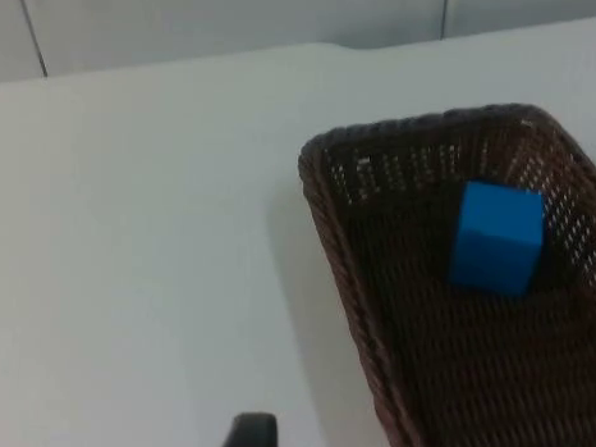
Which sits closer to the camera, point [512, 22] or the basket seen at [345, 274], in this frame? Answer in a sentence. Point [512, 22] and the basket seen at [345, 274] differ in depth, and the closer of them is the basket seen at [345, 274].
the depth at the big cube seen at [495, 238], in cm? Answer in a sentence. Measured from the camera, the big cube seen at [495, 238] is 49.1 cm away.
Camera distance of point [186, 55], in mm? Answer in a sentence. Point [186, 55] is at a depth of 780 mm.
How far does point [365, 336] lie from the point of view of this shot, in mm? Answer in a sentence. Point [365, 336] lies at roughly 431 mm from the camera.
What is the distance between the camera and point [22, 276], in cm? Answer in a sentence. Seen from the camera, point [22, 276] lies at a depth of 56.7 cm.
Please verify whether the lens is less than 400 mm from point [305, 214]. No
